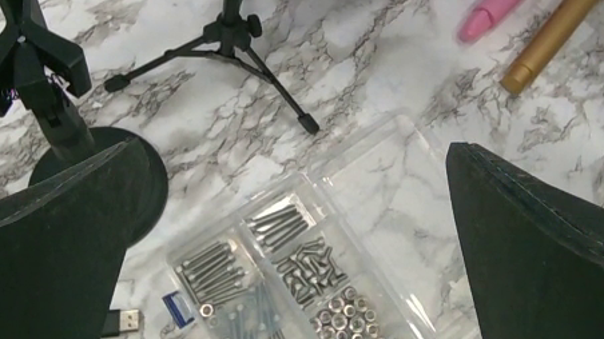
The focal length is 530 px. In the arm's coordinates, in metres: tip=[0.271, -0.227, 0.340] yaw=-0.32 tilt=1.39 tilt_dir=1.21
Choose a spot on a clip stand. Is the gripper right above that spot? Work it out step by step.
Clip stand: at (28, 64)
Going straight down, the gripper lands at: (233, 302)
Error right in the picture ≈ -0.116 m
Error up in the picture ≈ 0.075 m
Picture right, in the arm's axes = (cos(yaw), sin(yaw)) = (cos(-0.32), sin(-0.32)) = (0.949, -0.315)
Picture up, in the arm's axes = (-sin(yaw), cos(yaw)) = (0.315, 0.949)
Move = error right × picture right + error up × picture up = -0.116 × (0.949, -0.315) + 0.075 × (0.315, 0.949) = (-0.086, 0.108) m
Goal = tip + move = (0.271, -0.227) + (-0.086, 0.108) = (0.185, -0.119) m
Distance to move = √((-0.086)² + 0.108²) = 0.138 m
Lined up (within 0.02 m)? 0.138 ≥ 0.02, so no
